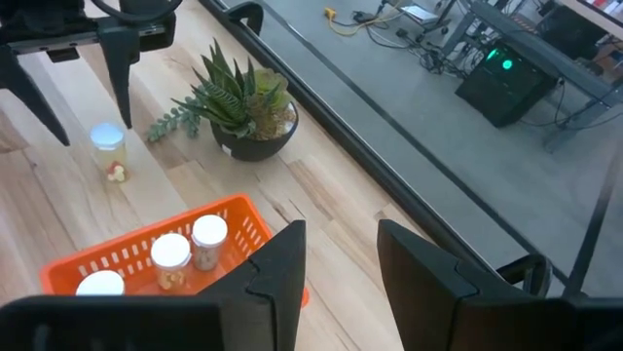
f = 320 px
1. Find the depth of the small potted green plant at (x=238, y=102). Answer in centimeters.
About 30.8 cm.
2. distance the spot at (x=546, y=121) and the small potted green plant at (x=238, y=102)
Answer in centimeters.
Somewhere around 335.8 cm.
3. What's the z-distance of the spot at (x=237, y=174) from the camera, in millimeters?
It's roughly 369 mm from the lens.
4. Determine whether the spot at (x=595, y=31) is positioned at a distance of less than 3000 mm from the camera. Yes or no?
Yes
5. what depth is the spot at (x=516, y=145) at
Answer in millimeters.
About 2395 mm.
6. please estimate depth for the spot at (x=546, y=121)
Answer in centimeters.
282.0 cm.
